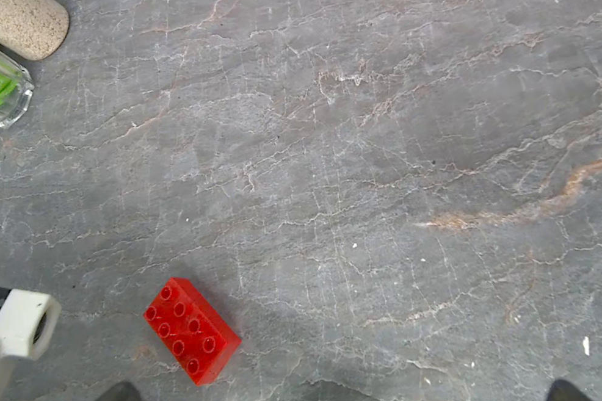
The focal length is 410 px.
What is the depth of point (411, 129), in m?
0.295
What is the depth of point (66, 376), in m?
0.311
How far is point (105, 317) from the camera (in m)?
0.317
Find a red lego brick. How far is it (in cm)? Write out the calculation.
Pixel: (194, 332)
Endpoints: (158, 294), (223, 367)
Size in pixels = sqrt((223 - 158)^2 + (367 - 294)^2) = 98 px
Real size ≈ 6.5 cm
Depth = focal length * real size / size in pixels = 410 * 6.5 / 98 = 27.2 cm
